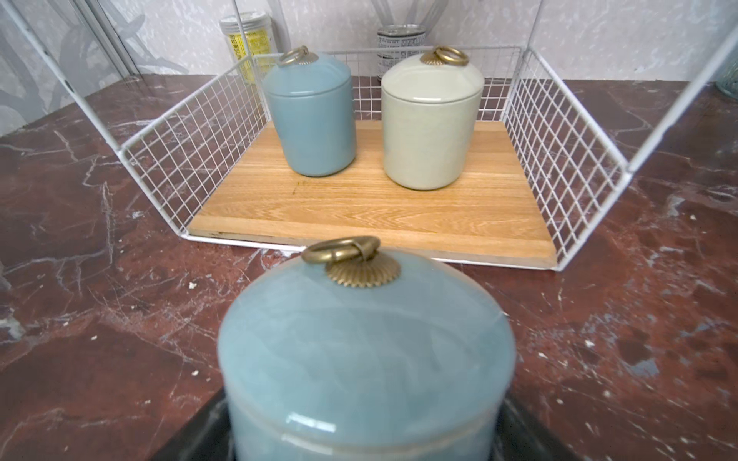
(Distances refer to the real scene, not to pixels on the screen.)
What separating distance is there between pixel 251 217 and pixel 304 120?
89mm

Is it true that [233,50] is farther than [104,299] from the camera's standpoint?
Yes

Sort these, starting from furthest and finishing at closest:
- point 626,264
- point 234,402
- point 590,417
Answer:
point 626,264 > point 590,417 > point 234,402

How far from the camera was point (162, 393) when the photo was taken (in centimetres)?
15.2

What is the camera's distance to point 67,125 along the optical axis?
1.363 ft

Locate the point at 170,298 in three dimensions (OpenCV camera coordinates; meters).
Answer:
(-0.142, 0.046, 0.194)

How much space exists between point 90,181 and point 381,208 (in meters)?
0.347

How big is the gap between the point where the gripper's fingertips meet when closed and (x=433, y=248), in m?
0.118

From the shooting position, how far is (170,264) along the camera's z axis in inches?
8.48

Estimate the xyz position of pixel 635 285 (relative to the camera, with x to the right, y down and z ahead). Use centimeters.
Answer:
(18.6, 3.3, 17.5)

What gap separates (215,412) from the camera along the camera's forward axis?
0.208ft

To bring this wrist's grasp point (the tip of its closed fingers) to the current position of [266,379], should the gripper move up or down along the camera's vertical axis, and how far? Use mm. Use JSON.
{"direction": "up", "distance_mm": 21}

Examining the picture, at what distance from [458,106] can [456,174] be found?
0.196ft

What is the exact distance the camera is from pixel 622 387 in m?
0.139

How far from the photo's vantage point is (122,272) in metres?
0.213

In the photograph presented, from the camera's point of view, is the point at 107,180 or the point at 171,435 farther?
the point at 107,180

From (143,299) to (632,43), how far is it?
0.666 metres

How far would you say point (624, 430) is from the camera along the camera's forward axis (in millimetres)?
127

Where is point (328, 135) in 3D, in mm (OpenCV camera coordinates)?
(-28, -78, 223)

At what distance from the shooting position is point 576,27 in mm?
381

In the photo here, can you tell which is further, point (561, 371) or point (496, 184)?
point (496, 184)

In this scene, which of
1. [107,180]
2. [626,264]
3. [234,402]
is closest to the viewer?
[234,402]

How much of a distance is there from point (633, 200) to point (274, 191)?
320 millimetres

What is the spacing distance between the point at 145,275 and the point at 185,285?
0.041 m

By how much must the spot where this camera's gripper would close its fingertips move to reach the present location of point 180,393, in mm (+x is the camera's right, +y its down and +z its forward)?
(-106, 37, 57)

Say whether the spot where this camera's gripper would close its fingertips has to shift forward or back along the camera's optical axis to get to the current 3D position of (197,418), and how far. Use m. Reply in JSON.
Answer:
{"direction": "back", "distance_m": 0.034}

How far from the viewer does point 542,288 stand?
0.178 m
